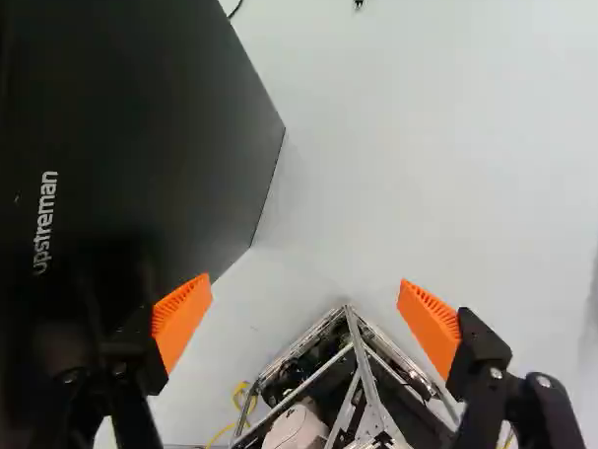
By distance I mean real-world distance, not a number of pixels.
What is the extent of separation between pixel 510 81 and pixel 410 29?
15.51 inches

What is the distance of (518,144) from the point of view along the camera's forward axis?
2.698 feet

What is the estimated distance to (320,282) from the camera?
929 millimetres

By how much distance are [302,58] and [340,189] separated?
0.467 metres

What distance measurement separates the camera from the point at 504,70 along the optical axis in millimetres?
787

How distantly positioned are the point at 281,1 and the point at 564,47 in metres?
0.990

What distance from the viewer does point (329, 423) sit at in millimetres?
577

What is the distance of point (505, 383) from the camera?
96 millimetres

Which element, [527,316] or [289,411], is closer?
[289,411]

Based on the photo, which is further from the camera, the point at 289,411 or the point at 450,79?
the point at 450,79

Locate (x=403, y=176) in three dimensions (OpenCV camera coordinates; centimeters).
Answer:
(38.5, -17.6, 86.3)

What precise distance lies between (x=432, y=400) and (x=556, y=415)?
1055 millimetres

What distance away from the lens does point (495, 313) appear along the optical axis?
912mm

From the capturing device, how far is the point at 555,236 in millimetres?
867

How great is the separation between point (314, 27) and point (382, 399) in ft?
3.814

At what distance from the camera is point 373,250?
90.0 centimetres

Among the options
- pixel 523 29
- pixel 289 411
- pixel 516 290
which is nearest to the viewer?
pixel 289 411

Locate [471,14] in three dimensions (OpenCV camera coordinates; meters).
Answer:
(0.577, -0.703, 0.768)

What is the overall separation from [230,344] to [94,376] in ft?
3.288

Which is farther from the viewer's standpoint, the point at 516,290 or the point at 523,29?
the point at 516,290

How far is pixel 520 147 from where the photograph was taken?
823 mm

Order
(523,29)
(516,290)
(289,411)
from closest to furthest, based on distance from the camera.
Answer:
1. (289,411)
2. (523,29)
3. (516,290)

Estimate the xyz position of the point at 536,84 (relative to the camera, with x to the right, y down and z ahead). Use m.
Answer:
(0.828, -0.489, 0.785)
